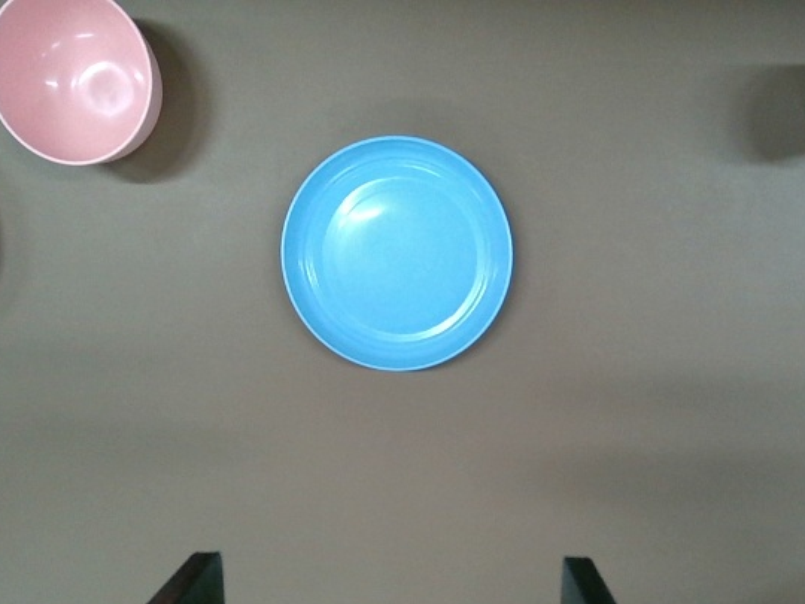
To get the pink bowl near <70, 78> to the horizontal middle of the wrist-camera image, which way does it need to be moved sideways?
A: left
B: right
B
If the gripper fingers can only open to 400mm, is the light blue plate near <397, 252> too wide to fit between them?
A: No
B: Yes
A
To bring the light blue plate near <397, 252> to the pink bowl near <70, 78>, is the motion to the right or to the left in the image?
A: left
B: right
A
vertically in the picture, does the light blue plate near <397, 252> go down or up to reach the pink bowl near <70, 78>?
A: up
B: down
A
